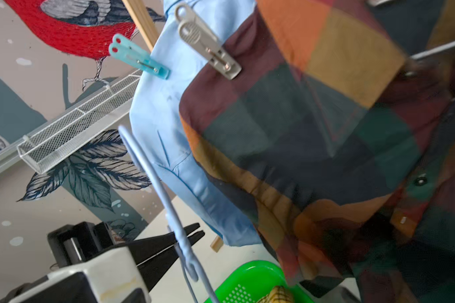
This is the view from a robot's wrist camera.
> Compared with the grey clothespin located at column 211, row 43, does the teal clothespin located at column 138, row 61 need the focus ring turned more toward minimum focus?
no
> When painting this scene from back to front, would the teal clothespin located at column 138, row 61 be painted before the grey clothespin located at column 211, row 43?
yes
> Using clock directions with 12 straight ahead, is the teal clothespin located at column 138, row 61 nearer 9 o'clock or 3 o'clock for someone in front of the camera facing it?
3 o'clock
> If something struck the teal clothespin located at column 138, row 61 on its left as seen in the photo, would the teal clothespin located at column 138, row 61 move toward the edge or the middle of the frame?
the middle
